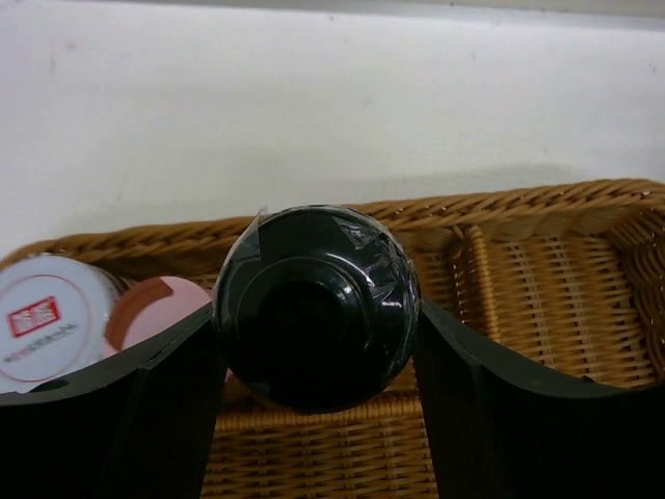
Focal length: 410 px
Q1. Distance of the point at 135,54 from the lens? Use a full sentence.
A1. The z-distance from the camera to the point at 135,54 is 32.6 centimetres.

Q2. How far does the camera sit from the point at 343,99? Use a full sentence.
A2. Seen from the camera, the point at 343,99 lies at a depth of 30.9 centimetres.

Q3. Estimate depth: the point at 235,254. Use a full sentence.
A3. The point at 235,254 appears at a camera distance of 11.2 centimetres.

